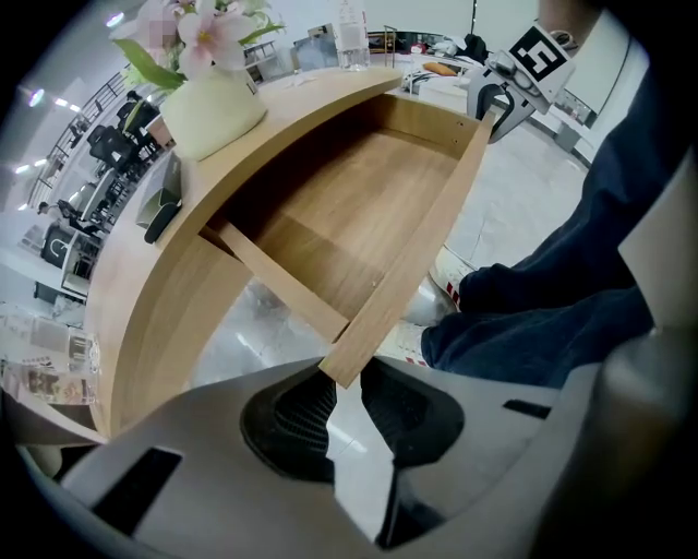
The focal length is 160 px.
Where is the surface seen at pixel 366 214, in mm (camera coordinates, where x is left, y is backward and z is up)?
(-24, -190, 75)

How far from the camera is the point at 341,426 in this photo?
409 millimetres

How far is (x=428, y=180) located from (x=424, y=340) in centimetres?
33.8

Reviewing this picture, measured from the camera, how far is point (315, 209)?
19.9cm

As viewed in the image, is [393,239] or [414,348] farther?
[414,348]

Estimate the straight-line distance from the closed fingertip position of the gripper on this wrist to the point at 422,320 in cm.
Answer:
44.6

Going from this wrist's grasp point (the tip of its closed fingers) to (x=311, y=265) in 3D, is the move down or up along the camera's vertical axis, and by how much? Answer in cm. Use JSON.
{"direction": "up", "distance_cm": 6.5}

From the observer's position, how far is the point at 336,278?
17.1 centimetres

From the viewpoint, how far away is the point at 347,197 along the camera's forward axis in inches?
7.98

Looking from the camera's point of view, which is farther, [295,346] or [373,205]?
[295,346]

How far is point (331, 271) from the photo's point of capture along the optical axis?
174 mm

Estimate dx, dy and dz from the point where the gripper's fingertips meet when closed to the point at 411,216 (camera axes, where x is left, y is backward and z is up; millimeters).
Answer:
(-69, -72, 125)

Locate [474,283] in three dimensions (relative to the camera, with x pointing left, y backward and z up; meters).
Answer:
(-0.324, -0.355, -0.017)

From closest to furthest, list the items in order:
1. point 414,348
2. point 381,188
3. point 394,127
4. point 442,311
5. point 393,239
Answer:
point 393,239 → point 381,188 → point 394,127 → point 414,348 → point 442,311

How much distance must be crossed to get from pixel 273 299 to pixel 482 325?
0.582 meters

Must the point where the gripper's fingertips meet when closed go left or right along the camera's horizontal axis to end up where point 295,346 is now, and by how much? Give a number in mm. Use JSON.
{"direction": "left", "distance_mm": 170}

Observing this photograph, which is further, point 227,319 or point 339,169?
point 227,319

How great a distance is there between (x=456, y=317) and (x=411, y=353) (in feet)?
0.482

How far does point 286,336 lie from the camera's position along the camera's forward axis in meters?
0.493

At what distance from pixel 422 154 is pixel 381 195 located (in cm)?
12.2

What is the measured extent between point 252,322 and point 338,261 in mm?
505

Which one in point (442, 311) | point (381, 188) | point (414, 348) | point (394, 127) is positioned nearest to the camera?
point (381, 188)

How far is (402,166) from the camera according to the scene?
8.25 inches

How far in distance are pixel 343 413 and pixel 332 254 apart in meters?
0.509

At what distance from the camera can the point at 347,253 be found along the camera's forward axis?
0.178 m

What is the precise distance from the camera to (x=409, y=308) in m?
0.500

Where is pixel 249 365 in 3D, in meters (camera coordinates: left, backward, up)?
(0.332, -0.474, -0.302)
